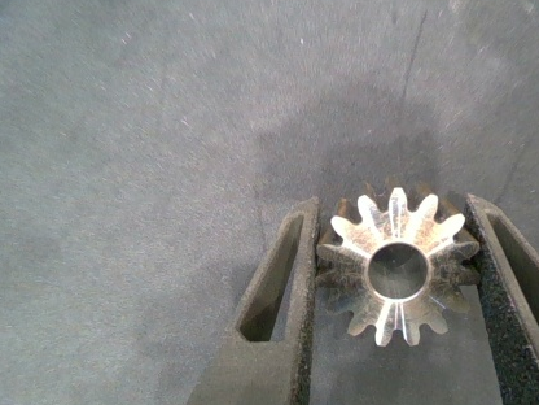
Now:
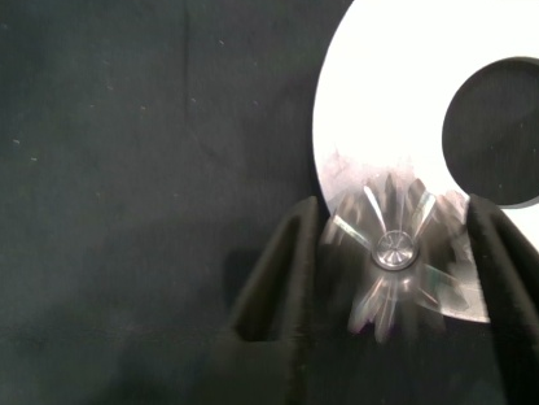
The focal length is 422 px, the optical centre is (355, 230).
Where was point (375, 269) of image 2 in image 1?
moved
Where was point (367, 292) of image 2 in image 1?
moved
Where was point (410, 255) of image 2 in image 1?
moved
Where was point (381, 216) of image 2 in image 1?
moved
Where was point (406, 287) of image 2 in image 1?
moved
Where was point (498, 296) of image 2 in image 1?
on the gripper
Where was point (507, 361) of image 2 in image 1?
on the gripper
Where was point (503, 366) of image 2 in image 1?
on the gripper
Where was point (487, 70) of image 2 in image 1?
out of view
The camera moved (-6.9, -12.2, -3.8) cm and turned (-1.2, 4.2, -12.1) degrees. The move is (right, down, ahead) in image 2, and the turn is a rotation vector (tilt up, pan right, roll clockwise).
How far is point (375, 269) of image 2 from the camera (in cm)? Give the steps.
Match in image 1: it moved, so can't triangulate
Depth by eye ≈ 10.8 cm
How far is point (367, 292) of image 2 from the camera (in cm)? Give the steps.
Match in image 1: it moved, so can't triangulate
Depth by eye ≈ 11.0 cm
